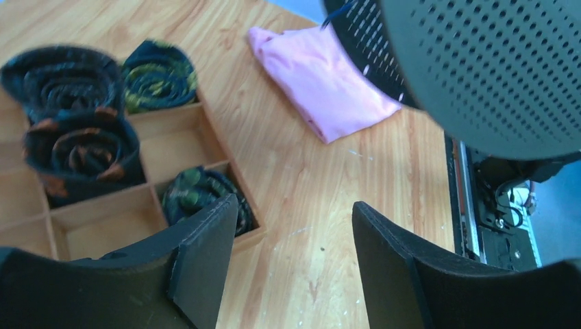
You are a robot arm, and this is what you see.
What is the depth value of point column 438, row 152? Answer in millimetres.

Around 525 mm.

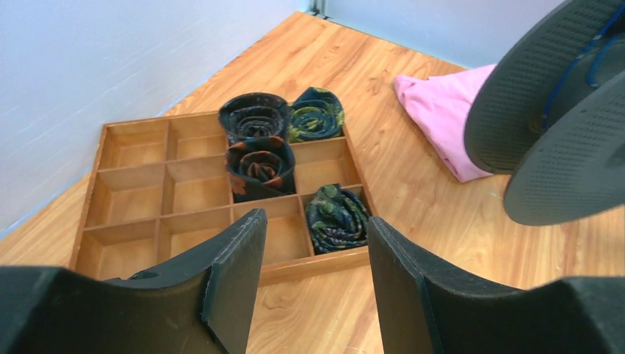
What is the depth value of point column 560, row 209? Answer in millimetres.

Around 262 mm.

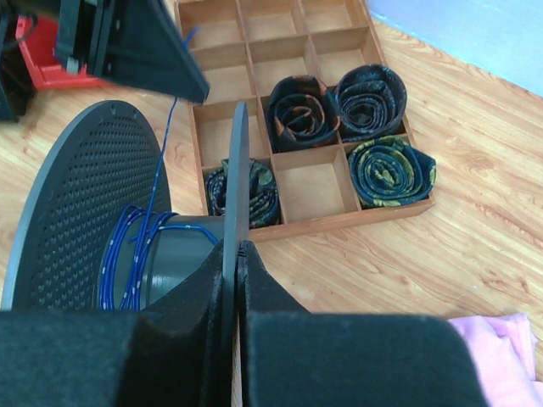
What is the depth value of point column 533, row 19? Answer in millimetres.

Around 453 mm.

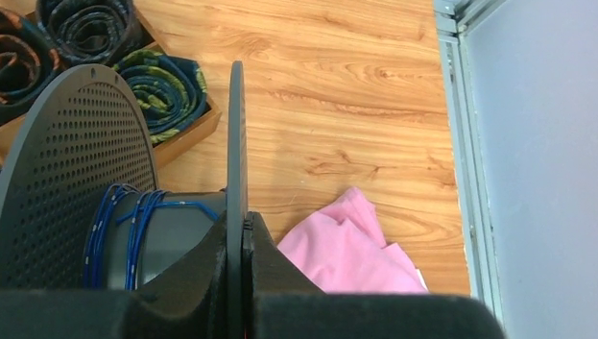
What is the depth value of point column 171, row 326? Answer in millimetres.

Around 42 mm.

